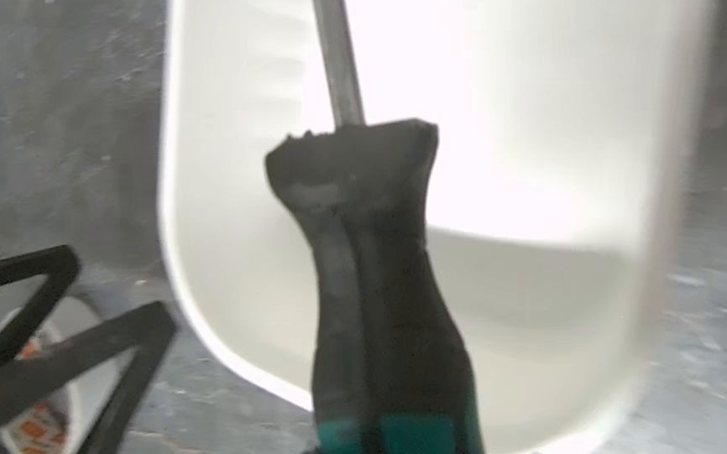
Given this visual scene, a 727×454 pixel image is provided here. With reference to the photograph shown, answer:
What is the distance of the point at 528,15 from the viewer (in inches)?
7.46

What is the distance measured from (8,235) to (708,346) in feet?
1.355

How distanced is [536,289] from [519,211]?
2.7 centimetres

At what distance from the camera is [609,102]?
178mm

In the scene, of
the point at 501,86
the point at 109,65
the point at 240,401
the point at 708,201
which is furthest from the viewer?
the point at 109,65

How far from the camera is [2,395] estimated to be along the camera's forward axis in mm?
190

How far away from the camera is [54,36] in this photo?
35.9 centimetres

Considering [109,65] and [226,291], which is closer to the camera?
[226,291]

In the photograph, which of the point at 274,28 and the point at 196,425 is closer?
the point at 274,28

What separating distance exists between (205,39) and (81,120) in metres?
0.182

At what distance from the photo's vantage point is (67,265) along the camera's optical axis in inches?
11.87

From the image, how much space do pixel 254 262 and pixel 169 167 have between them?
0.146ft

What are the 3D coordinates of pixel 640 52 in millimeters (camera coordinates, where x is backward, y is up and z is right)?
(-170, 54, 92)

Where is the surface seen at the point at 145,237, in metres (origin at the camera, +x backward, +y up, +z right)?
(-0.330, -0.003, -0.114)

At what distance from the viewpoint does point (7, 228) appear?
1.338 feet

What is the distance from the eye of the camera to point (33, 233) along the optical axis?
39.2 cm

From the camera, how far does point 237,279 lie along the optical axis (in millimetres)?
219
